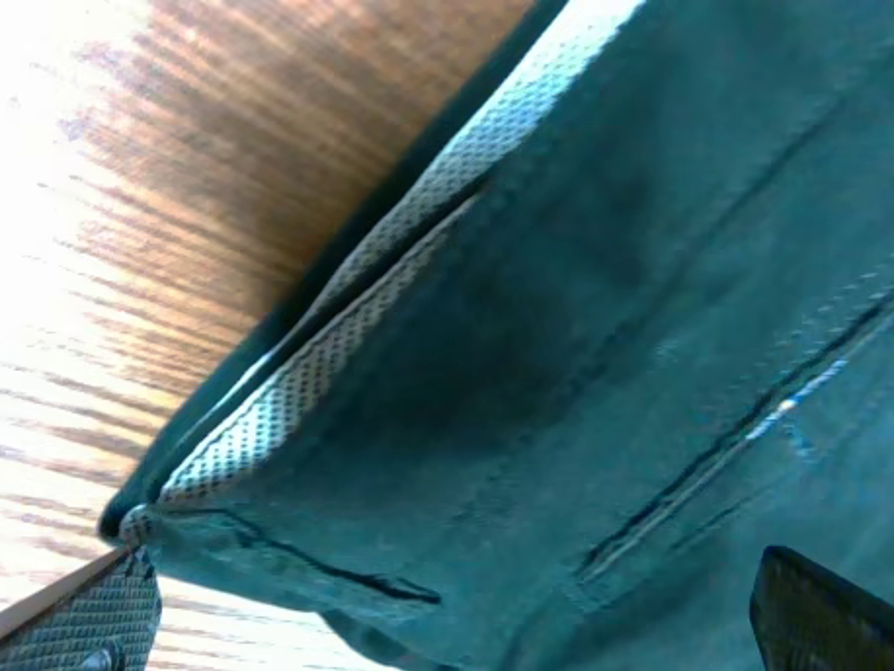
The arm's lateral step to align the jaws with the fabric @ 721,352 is 0.055 m to the right.
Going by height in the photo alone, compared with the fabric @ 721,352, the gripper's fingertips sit lower.
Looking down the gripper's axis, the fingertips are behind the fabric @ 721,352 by 0.048 m.
